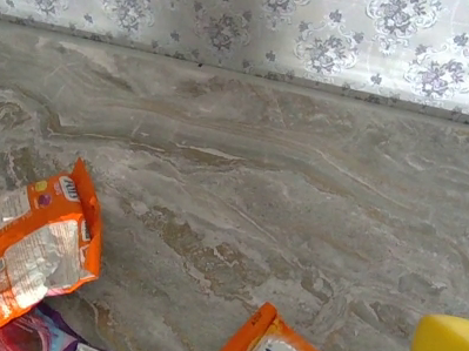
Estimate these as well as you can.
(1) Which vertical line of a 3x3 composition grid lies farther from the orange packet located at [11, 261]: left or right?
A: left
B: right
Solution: B: right
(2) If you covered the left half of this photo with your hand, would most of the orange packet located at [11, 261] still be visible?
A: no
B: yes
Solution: A: no
